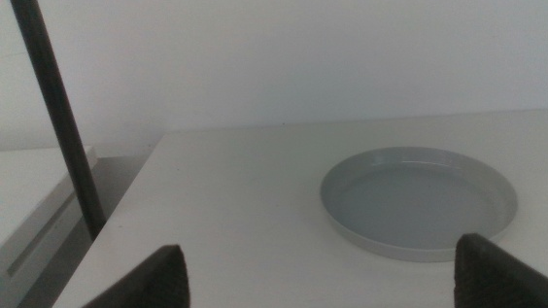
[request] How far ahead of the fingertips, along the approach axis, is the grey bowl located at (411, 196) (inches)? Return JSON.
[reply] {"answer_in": 12.0}
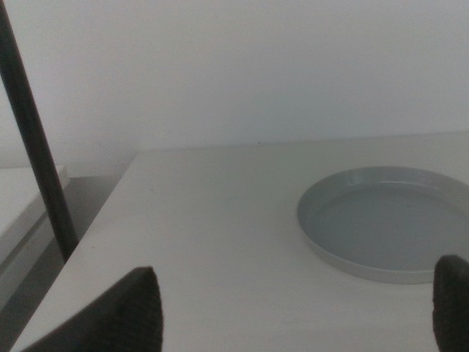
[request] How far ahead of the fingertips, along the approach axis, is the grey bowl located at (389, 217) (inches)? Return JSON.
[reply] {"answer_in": 12.0}
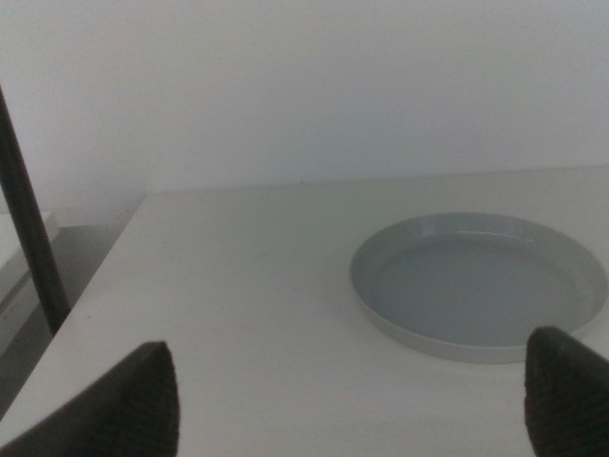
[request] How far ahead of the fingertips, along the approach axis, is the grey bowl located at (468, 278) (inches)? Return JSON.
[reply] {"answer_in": 12.0}
